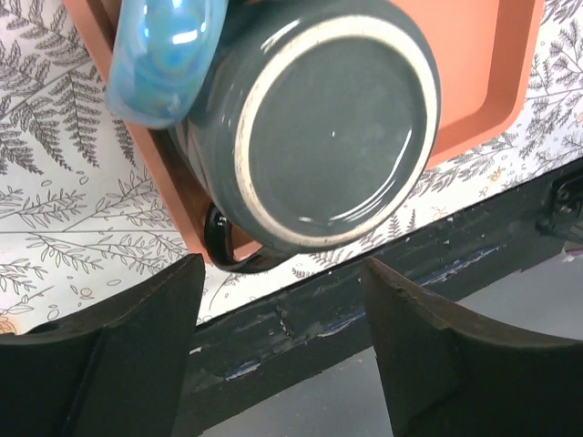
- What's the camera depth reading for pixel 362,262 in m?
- 0.298 m
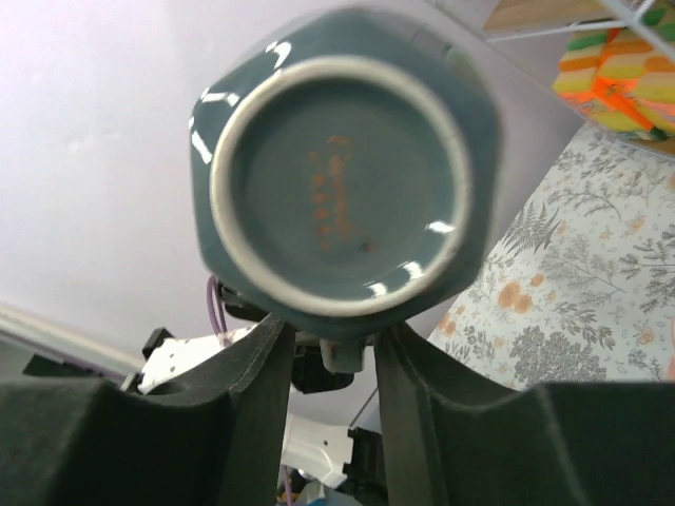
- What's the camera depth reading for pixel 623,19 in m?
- 0.235 m
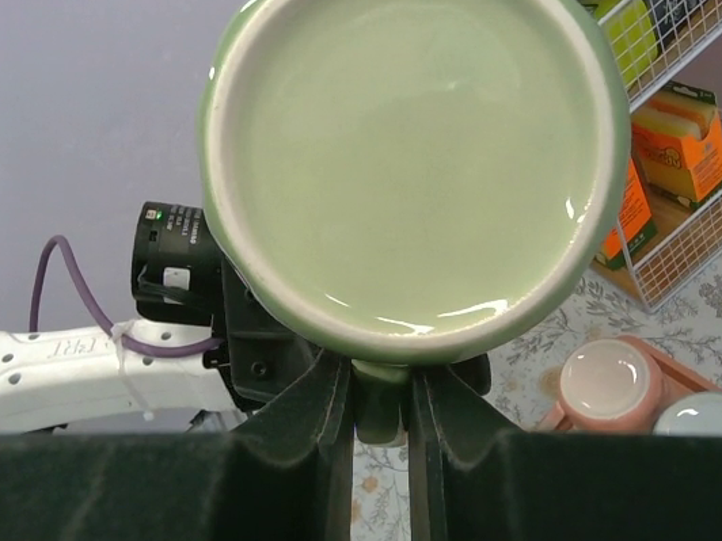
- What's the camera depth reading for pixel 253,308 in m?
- 0.221 m
